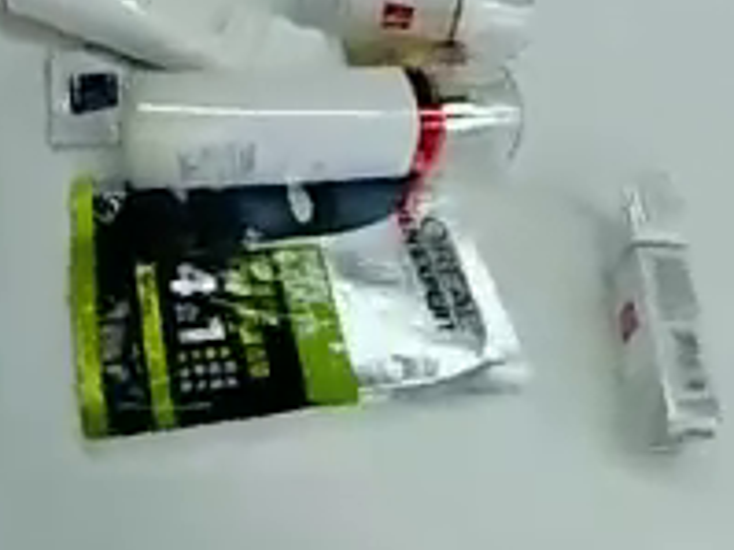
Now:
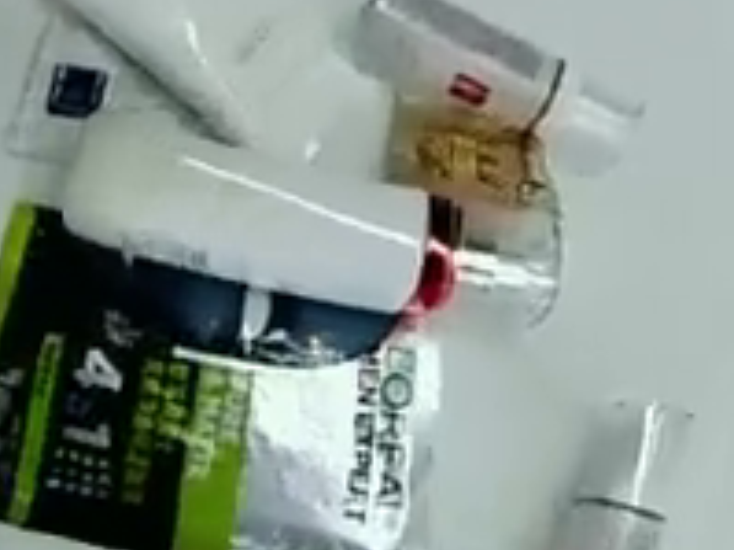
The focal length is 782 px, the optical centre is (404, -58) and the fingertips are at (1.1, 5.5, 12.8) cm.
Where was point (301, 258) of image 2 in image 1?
[325, 148]
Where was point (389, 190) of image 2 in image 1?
[372, 73]
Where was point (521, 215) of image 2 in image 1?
[476, 73]
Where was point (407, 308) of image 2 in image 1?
[414, 167]
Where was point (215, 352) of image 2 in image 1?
[280, 238]
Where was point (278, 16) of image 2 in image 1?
[232, 7]
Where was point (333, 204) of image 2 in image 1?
[336, 104]
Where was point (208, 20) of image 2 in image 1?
[183, 13]
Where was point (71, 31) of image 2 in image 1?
[71, 52]
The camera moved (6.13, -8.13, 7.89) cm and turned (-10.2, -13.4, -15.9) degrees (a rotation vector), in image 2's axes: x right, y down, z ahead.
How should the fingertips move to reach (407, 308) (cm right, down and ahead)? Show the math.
In image 1: (414, 167)
Lens distortion: too large to triangulate
Depth ≈ 24.7 cm
Right of the camera ≈ 0.1 cm
Down from the camera ≈ 12.5 cm
Offset = (right, down, depth) - fingertips = (0.1, 12.5, 24.7) - (1.1, 5.5, 12.8) = (-1.0, 7.0, 11.9) cm
Between the fingers? no
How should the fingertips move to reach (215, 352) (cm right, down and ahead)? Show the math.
In image 1: (280, 238)
Lens distortion: too large to triangulate
Depth ≈ 22.7 cm
Right of the camera ≈ -6.2 cm
Down from the camera ≈ 13.5 cm
Offset = (right, down, depth) - fingertips = (-6.2, 13.5, 22.7) - (1.1, 5.5, 12.8) = (-7.3, 8.0, 9.9) cm
Between the fingers? no
